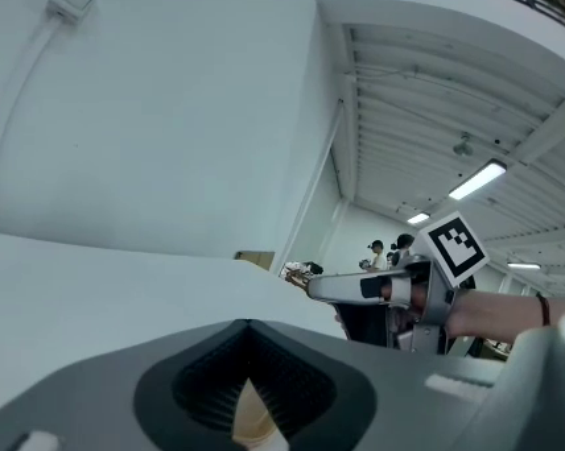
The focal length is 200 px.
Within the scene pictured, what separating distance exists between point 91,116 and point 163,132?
0.206 meters

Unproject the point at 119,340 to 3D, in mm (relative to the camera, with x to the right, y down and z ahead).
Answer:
(-207, 157, 187)

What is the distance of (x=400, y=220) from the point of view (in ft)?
14.290

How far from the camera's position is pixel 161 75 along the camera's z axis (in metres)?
0.398

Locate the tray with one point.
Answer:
(252,412)

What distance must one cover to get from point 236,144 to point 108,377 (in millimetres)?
861

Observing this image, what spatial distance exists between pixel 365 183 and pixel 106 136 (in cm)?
482.5

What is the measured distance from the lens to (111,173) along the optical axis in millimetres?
383

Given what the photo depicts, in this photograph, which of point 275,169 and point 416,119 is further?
point 416,119

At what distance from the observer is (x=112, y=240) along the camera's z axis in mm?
438

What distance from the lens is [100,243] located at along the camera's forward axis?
1.332 ft

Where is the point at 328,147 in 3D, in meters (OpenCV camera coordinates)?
(0.471, -0.781, 1.935)

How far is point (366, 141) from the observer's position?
9.649ft

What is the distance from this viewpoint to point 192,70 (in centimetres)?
47.2

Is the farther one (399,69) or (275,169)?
(399,69)

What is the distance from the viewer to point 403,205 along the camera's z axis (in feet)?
14.578

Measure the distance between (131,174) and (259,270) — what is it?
0.576m

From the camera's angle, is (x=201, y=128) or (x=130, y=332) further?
(x=201, y=128)
